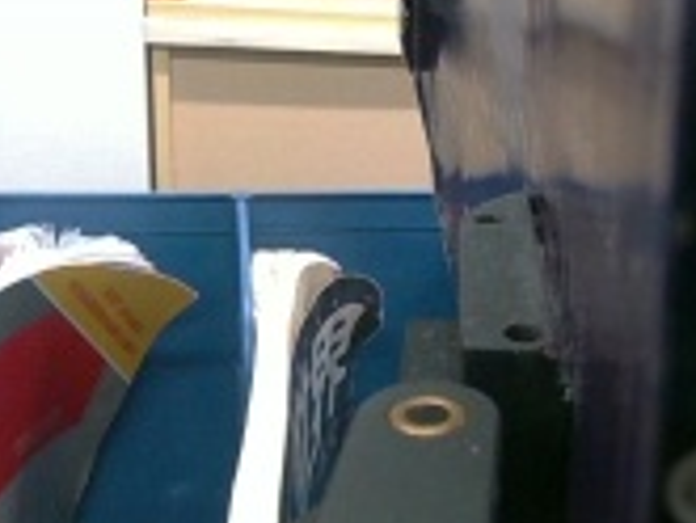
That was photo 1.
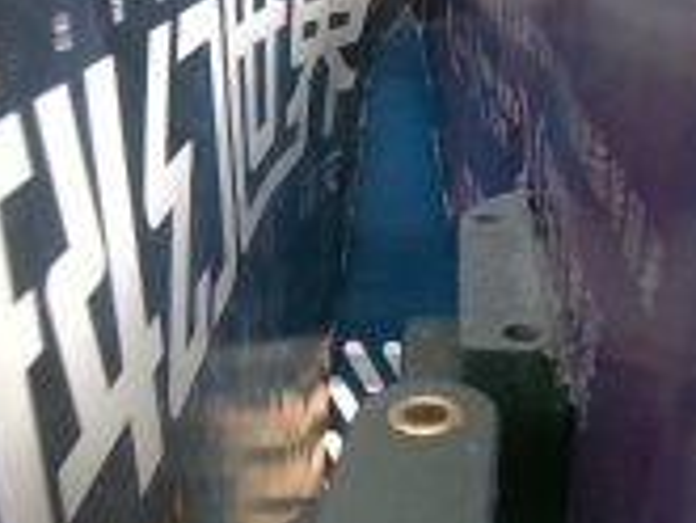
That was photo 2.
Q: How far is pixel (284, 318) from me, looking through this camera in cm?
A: 18.0
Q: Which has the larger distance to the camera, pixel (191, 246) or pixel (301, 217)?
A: pixel (301, 217)
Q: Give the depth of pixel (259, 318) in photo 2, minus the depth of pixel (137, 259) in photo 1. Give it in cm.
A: -11.7
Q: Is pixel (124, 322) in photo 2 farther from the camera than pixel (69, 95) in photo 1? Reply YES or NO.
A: NO.
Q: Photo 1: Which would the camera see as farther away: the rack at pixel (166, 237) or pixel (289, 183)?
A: pixel (289, 183)
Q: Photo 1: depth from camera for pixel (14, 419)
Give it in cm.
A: 25.4
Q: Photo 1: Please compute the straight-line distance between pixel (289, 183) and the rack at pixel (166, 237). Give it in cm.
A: 129.9
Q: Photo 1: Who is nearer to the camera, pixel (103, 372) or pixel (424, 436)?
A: pixel (424, 436)
